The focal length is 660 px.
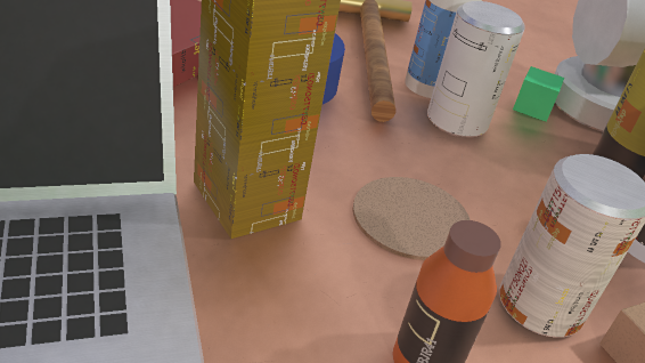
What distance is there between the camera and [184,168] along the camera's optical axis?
1.848 feet

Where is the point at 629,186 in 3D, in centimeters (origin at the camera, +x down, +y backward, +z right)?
(0.3, -42.2, 19.9)

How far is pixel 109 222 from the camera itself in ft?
1.576

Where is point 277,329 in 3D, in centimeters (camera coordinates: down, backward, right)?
(9.9, -44.3, -3.0)

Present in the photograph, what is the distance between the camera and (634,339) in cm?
44.6

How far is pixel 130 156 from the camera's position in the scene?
1.650 ft

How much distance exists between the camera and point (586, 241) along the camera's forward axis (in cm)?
41.5

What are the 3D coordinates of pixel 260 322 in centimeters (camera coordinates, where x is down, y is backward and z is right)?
(9.5, -44.5, -4.2)

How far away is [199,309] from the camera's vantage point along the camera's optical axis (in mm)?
446

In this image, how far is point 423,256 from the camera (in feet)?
1.692

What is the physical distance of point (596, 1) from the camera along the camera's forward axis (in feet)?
2.318

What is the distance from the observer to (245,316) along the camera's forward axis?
0.447 meters
